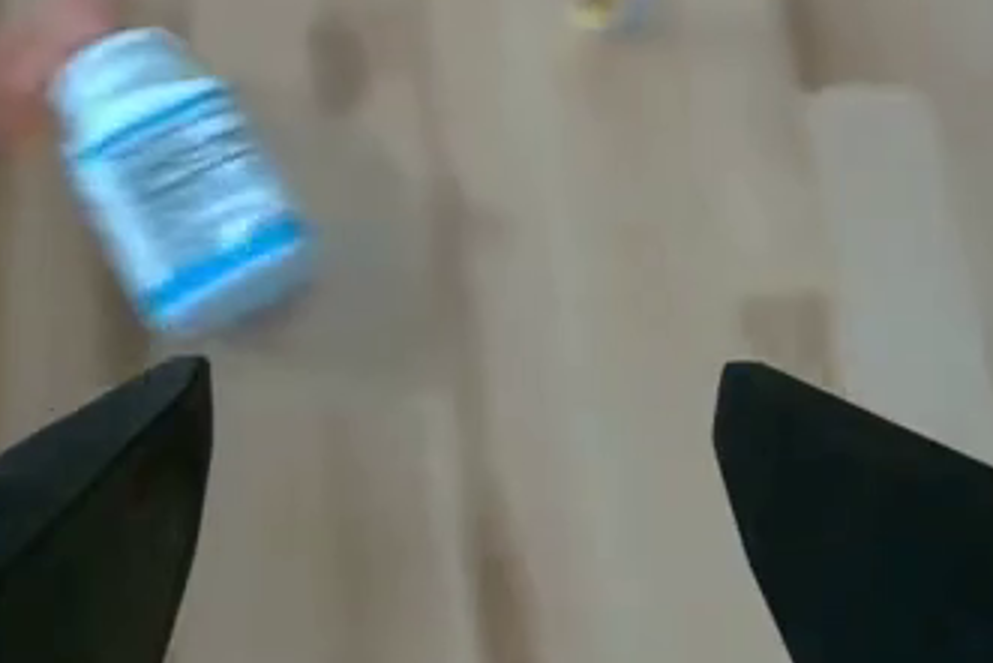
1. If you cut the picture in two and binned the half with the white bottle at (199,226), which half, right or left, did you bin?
Left.
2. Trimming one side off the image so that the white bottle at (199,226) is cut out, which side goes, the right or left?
Left.
